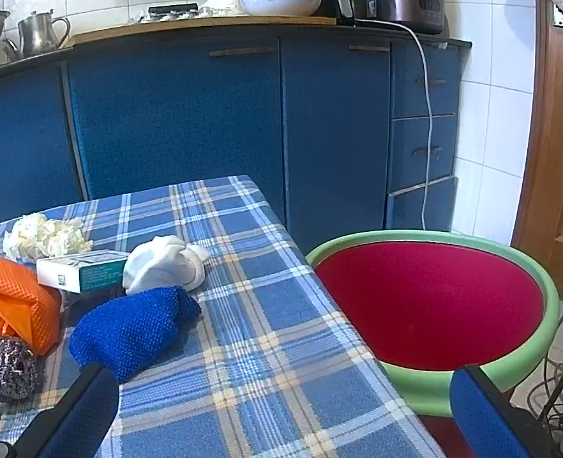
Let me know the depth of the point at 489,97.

118.4 cm

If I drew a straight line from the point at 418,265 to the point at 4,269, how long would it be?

42.5 cm

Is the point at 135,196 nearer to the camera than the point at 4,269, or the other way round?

The point at 4,269

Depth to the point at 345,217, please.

114.1 cm

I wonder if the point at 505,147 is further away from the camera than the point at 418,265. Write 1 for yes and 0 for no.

1

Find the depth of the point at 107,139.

68.8 cm

